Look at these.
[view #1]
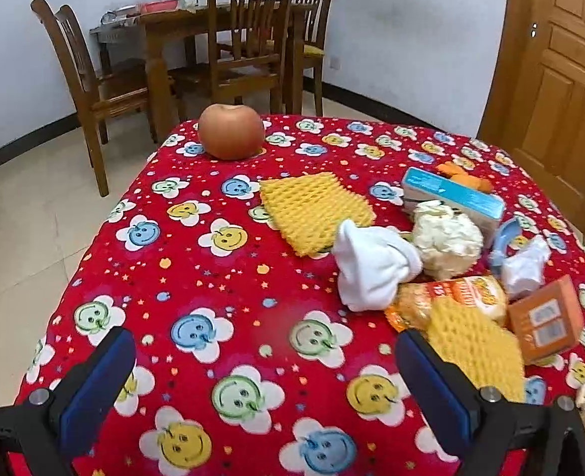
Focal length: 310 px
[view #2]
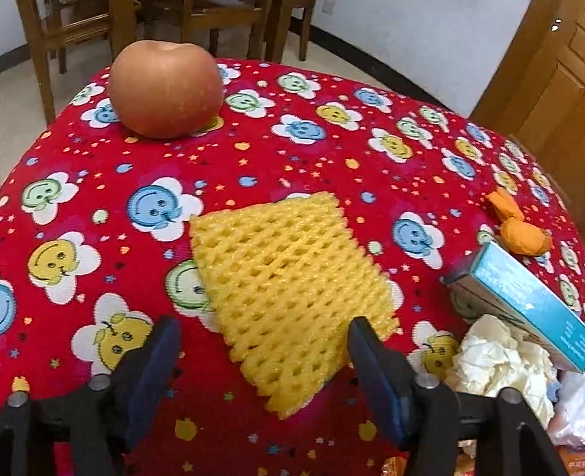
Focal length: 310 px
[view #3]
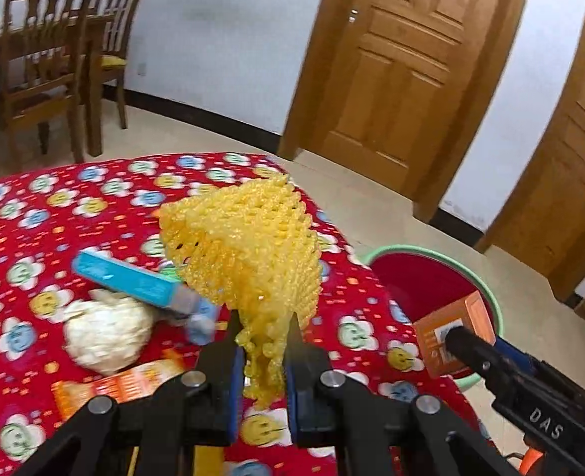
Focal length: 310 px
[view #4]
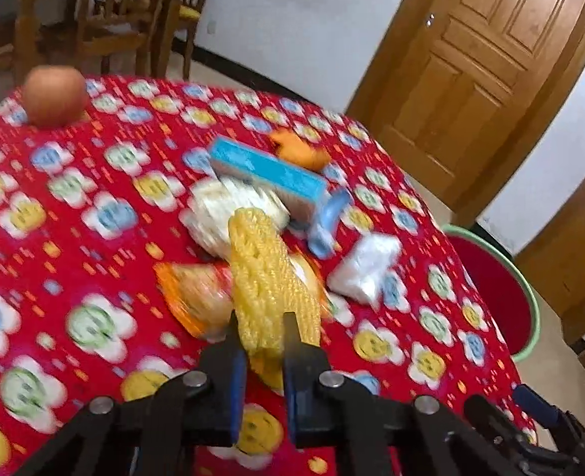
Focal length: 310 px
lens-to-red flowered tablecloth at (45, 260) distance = 15.0 cm
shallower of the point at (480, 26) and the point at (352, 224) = the point at (352, 224)
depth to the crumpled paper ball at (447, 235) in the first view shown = 19.0 cm
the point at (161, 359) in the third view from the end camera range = 8.6 cm
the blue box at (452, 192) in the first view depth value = 22.2 cm
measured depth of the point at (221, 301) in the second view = 11.6 cm
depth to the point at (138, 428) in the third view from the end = 6.2 cm
